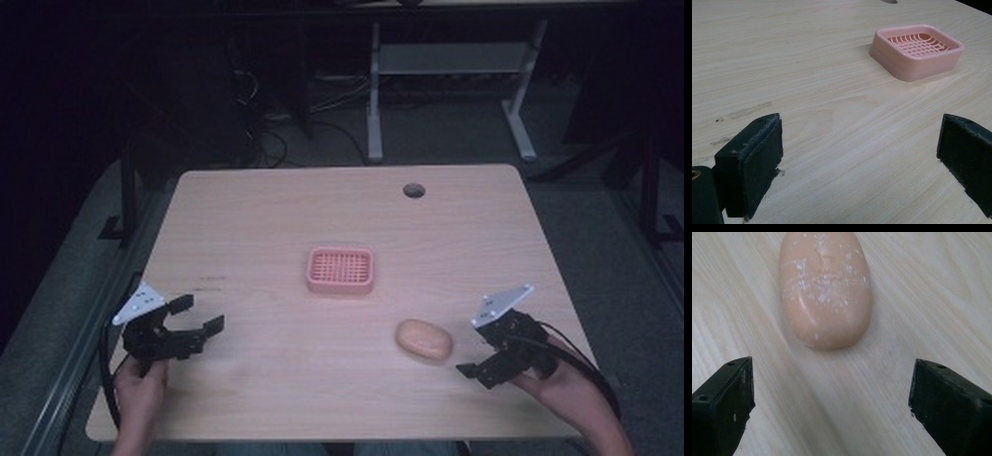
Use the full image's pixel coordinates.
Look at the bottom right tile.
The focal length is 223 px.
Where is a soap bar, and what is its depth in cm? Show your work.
Position in the image: (826, 288)
Opposite edges: (782, 290), (872, 290)
Size in the image = 872 - 782 = 90 px
Real size ~ 5.7 cm
Distance from the camera = focal length * real size / size in the image = 223 * 5.7 / 90 = 14.1 cm
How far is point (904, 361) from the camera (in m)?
0.149
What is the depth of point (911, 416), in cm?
14.1
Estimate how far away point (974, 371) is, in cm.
14.6
